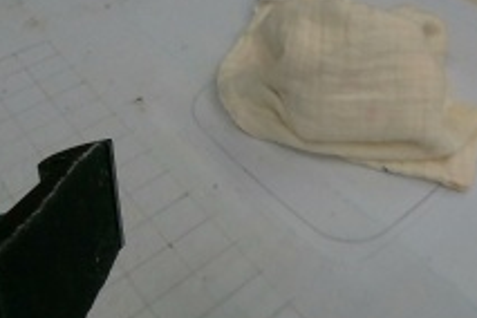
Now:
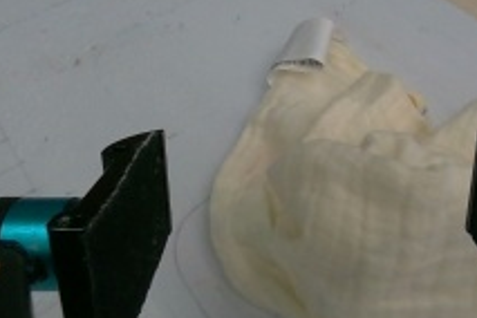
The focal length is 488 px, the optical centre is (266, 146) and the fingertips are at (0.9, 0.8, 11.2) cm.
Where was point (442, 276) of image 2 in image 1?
[374, 78]
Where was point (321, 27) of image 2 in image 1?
out of view
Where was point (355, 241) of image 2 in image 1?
[317, 50]
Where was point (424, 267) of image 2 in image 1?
[362, 69]
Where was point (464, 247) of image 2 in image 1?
[387, 57]
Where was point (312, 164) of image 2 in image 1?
[288, 10]
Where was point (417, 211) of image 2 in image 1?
[353, 27]
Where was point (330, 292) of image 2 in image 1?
[303, 89]
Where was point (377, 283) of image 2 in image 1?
[332, 78]
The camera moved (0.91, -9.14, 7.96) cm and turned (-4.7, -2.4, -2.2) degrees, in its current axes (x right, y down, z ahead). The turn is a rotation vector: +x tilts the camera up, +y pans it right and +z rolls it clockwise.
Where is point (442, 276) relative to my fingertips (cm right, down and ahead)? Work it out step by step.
Match in image 1: (374, 78)
Lens distortion: small
Corrected for the turn = (374, 78) rotated by (4.7, 2.4, 2.2) degrees = (401, 40)
Parallax in y = 40 - 276 = -236 px
Pixels from centre = 40 - 146 = -106 px
Depth = (focal length * move down - pixels from centre * move ahead) / parallax = (488 * (-9.14) - (-106) * 7.96) / (-236) = (-4460.32 - (-843.76)) / (-236) = -3616.56 / (-236) = 15.3 cm
Right of the camera = (x - centre x) * depth / focal length = (442 - 266) * 15.3 / 488 = 5.5 cm
Down from the camera = (y - centre y) * depth / focal length = (276 - 146) * 15.3 / 488 = 4.1 cm
From the fingertips = (right, down, depth) - fingertips = (5.5, 4.1, 15.3) - (0.9, 0.8, 11.2) = (4.6, 3.3, 4.1) cm
Between the fingers? no
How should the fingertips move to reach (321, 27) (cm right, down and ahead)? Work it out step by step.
Match in image 1: out of view, so can't triangulate
Estimated depth: about 26.6 cm
Right of the camera = (x - centre x) * depth / focal length = (321 - 266) * 26.6 / 488 = 3.0 cm
Down from the camera = (y - centre y) * depth / focal length = (27 - 146) * 26.6 / 488 = -6.5 cm
From the fingertips = (right, down, depth) - fingertips = (3.0, -6.5, 26.6) - (0.9, 0.8, 11.2) = (2.1, -7.3, 15.4) cm
Between the fingers? no
